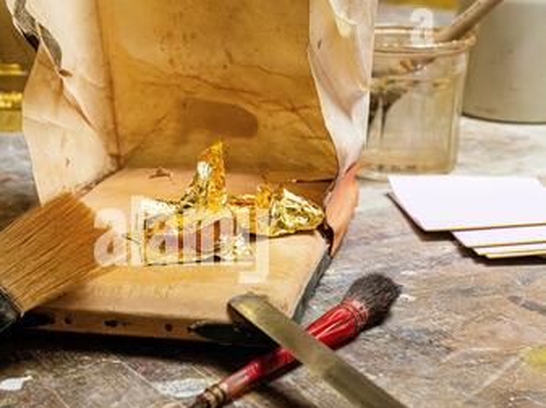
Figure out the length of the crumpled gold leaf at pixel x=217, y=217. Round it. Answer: That's around 10 cm.
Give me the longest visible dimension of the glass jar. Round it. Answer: It measures roughly 10 cm.
